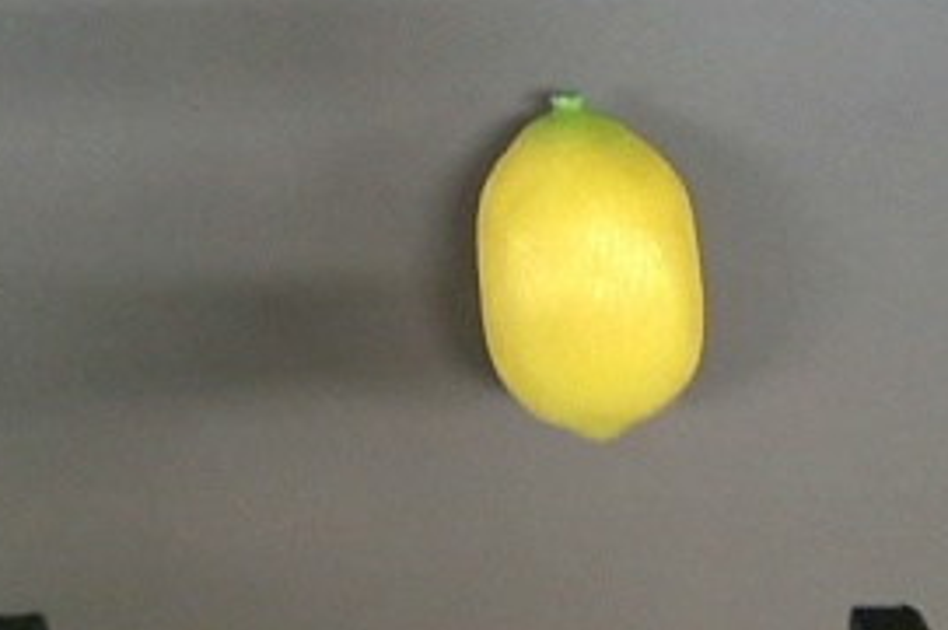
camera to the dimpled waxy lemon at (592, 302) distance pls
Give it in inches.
13.3 in
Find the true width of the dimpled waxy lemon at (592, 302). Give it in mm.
55 mm
